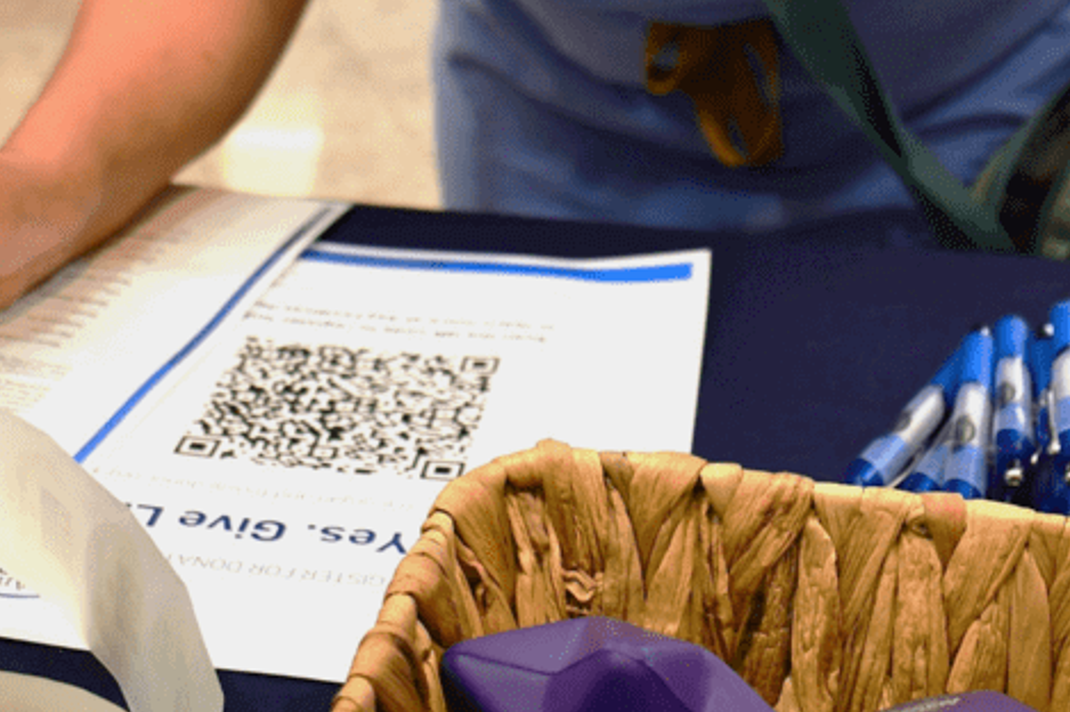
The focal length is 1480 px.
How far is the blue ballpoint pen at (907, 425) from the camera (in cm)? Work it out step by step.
Edges: (958, 358), (846, 480)
Physical span across the line of sight ≈ 5.8 cm
Span in the image = sqrt((958 - 846)^2 + (480 - 358)^2) = 166 px
Distance = focal length * physical span / span in the image = 1480 * 5.8 / 166 = 51.7 cm
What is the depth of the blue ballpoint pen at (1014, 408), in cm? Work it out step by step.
Edges: (1018, 316), (1012, 501)
Physical span across the line of sight ≈ 6.4 cm
Span in the image = sqrt((1018 - 1012)^2 + (501 - 316)^2) = 185 px
Distance = focal length * physical span / span in the image = 1480 * 6.4 / 185 = 51.2 cm
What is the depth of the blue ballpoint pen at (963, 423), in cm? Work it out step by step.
Edges: (983, 327), (965, 498)
Physical span across the line of sight ≈ 5.9 cm
Span in the image = sqrt((983 - 965)^2 + (498 - 327)^2) = 172 px
Distance = focal length * physical span / span in the image = 1480 * 5.9 / 172 = 50.8 cm
